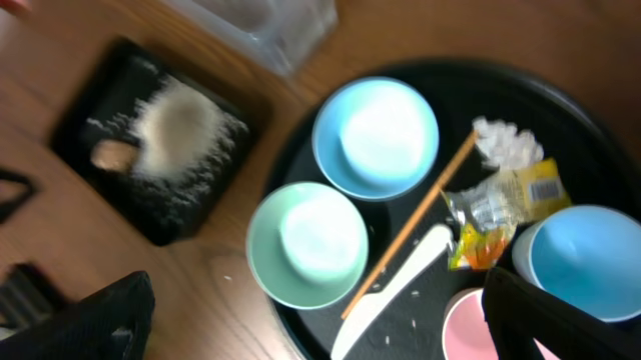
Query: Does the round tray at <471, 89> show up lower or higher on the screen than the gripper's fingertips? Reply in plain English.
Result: In the image, the round tray at <471, 89> appears higher than the gripper's fingertips.
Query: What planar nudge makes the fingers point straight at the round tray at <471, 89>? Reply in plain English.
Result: To face the round tray head-on, the hand should translate 16.3 centimetres right and 1.4 centimetres up.
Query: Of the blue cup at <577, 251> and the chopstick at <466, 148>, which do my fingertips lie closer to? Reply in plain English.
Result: Considering the blue cup at <577, 251> and the chopstick, the one nearest the gripper tips turns out to be the blue cup.
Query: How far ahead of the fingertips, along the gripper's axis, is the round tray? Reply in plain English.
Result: The fingertips would draw level with the round tray after a forward move of 28.5 centimetres.
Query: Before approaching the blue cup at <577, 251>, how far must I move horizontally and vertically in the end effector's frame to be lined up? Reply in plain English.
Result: The in-plane displacement from the gripper axis to the blue cup at <577, 251> amounts to 19.9 centimetres right and 8.2 centimetres down.
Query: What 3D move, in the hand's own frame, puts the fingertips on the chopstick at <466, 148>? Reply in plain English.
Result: In the end effector's own frame, reaching the chopstick at <466, 148> takes a move of 15.3 centimetres right, 4.0 centimetres down and 25.0 centimetres forward.
